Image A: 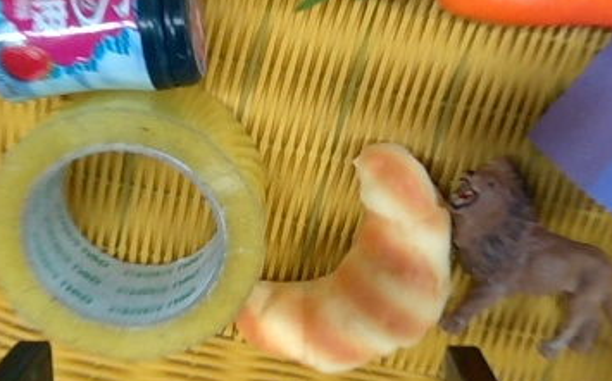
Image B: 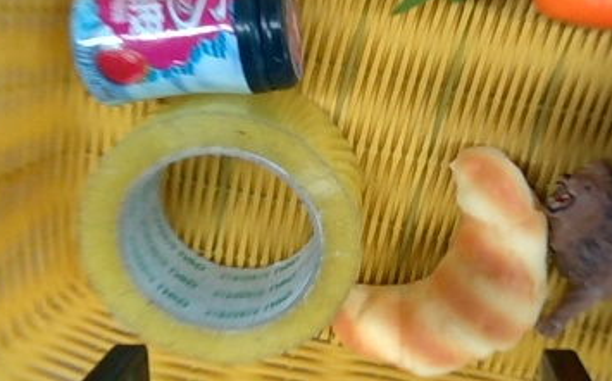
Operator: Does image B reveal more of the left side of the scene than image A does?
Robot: yes
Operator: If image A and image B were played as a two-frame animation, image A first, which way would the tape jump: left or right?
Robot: right
